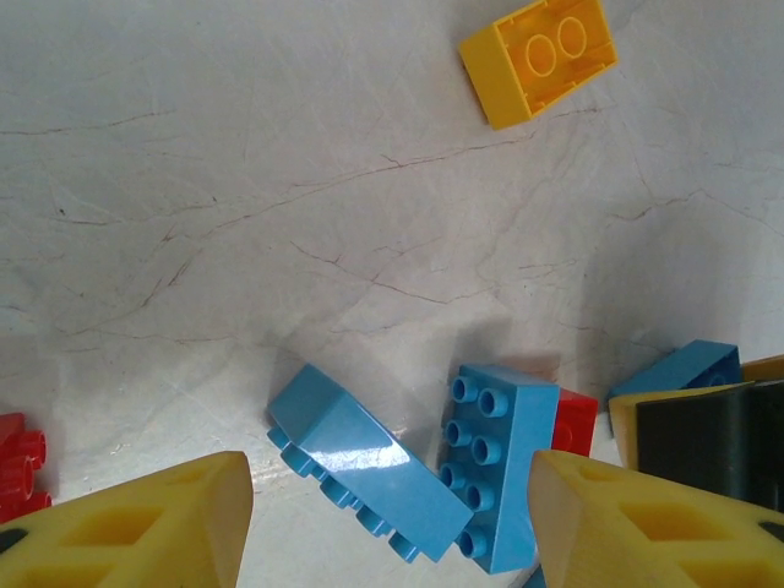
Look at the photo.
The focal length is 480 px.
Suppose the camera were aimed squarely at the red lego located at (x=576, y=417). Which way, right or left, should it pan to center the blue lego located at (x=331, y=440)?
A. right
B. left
B
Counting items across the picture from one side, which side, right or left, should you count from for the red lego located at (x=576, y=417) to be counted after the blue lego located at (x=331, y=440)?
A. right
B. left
B
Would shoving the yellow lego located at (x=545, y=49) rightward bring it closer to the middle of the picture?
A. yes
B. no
B
